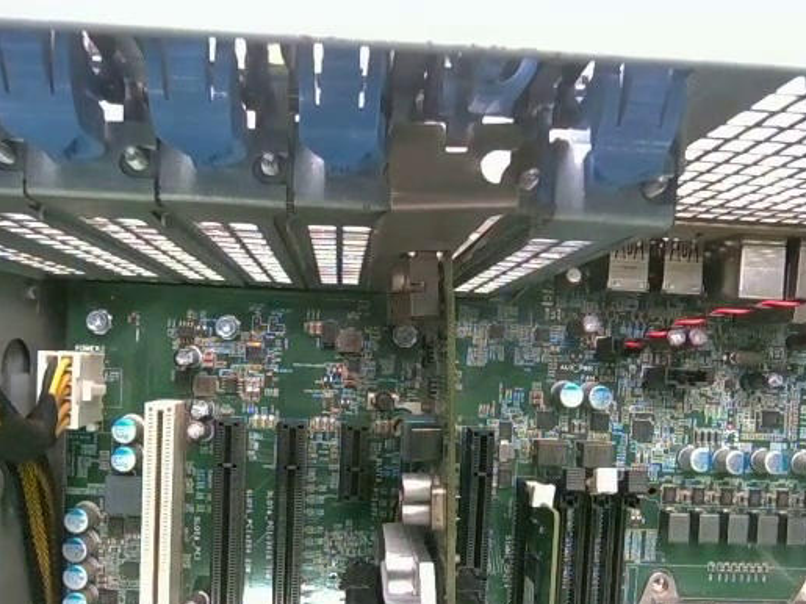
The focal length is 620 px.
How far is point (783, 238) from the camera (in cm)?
18.3
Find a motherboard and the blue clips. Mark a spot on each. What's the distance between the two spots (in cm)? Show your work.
Motherboard: at (654, 407), depth ~ 21.3 cm
Blue clips: at (345, 94), depth ~ 8.3 cm
Gap across the image ~ 11.3 cm
Depth gap = 21.3 - 8.3 = 13.0 cm
Total distance = sqrt(gap across the image**2 + depth gap**2) = sqrt(11.3**2 + 13.0**2) = 17.2 cm
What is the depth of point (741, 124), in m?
0.110
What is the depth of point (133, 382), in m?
0.205
